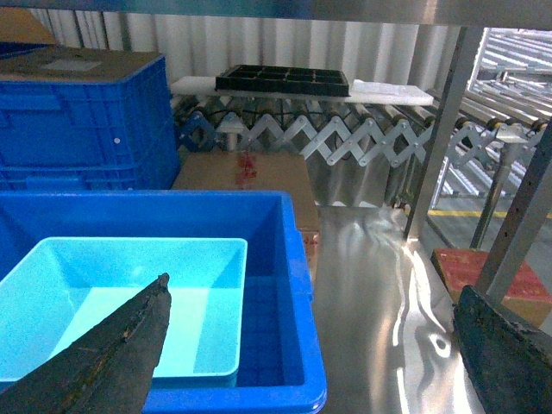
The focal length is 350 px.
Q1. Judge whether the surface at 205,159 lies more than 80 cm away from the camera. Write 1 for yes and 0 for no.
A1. 1

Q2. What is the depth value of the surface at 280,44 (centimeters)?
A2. about 157.2 cm

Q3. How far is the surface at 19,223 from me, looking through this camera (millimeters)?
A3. about 553 mm

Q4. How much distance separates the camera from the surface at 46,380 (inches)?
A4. about 2.5 in

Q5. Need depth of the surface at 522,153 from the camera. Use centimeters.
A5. about 114.1 cm

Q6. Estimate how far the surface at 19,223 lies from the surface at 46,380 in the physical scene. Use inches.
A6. about 24.3 in

